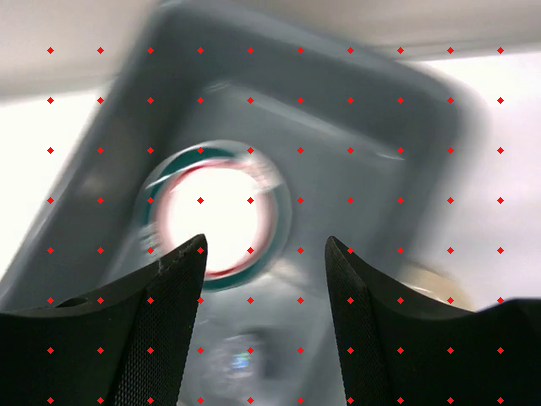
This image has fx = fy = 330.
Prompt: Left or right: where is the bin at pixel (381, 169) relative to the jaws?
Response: right

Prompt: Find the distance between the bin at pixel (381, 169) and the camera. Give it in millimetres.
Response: 448 mm

